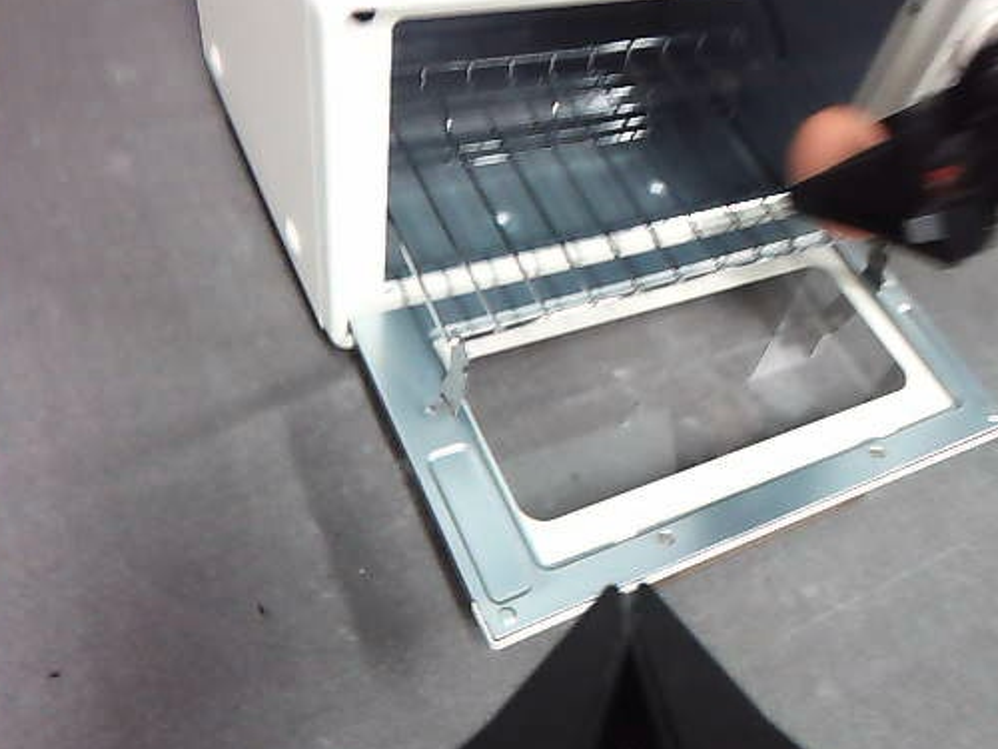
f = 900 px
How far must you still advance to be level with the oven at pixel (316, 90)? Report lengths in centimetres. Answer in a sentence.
In the gripper's forward direction, the gap from the tips to the oven at pixel (316, 90) measures 21.3 cm.
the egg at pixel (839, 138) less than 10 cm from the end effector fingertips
no
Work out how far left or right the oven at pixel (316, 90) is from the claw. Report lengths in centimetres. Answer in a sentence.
Relative to the jaws, the side-to-side position of the oven at pixel (316, 90) is 10.5 cm left.
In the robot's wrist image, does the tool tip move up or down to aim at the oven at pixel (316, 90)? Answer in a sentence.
To point straight at the oven at pixel (316, 90), the robot's hand shifts in its camera picture up.
